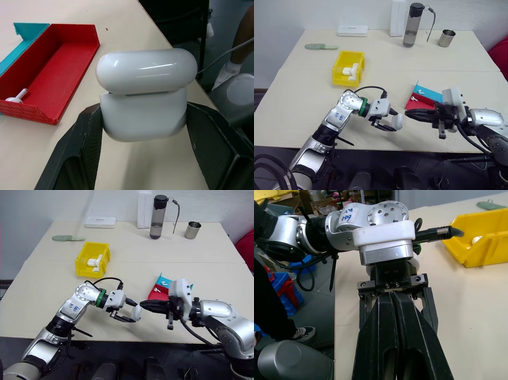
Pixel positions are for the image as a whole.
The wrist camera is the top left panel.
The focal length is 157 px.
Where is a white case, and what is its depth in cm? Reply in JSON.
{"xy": [145, 95], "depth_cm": 8.5}
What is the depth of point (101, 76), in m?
0.076
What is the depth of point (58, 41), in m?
0.261
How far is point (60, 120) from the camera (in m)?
0.168
